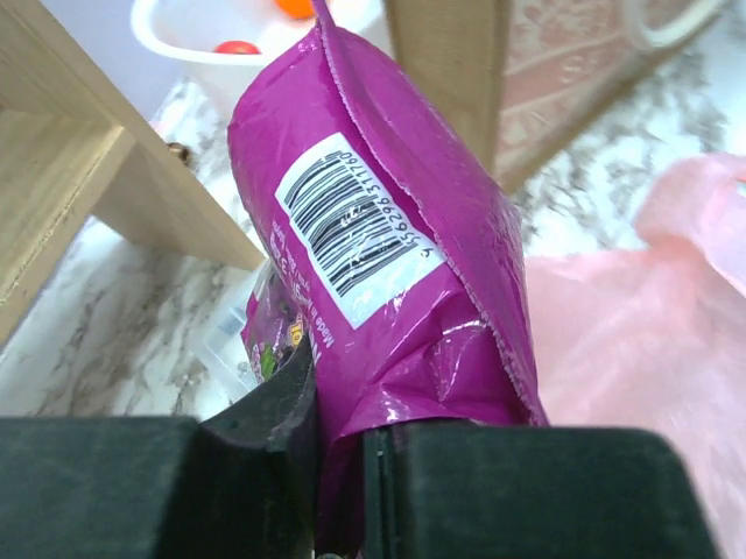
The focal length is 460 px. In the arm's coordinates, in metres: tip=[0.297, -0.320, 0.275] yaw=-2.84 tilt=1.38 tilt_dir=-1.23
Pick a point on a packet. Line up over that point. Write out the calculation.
Packet: pixel (386, 268)
Where the gripper would land: (356, 342)
Error right in the image ~ 0.022 m
Error up in the image ~ -0.010 m (measured in the arm's xy plane; from this camera angle, the point appears above the landing spot)
Image right, in the arm's axes = (cos(yaw), sin(yaw)) = (cos(-2.84), sin(-2.84)) = (-0.955, -0.297)
Image up, in the arm's axes = (-sin(yaw), cos(yaw)) = (0.297, -0.955)
Move = error right * image right + error up * image up = 0.022 * (-0.955, -0.297) + (-0.010) * (0.297, -0.955) = (-0.024, 0.003) m
Goal = tip + move = (0.297, -0.320) + (-0.024, 0.003) = (0.273, -0.317) m
Distance to move = sqrt((-0.024)**2 + 0.003**2) = 0.024 m
Lined up to begin with (within 0.02 m)? 0.024 >= 0.02, so no
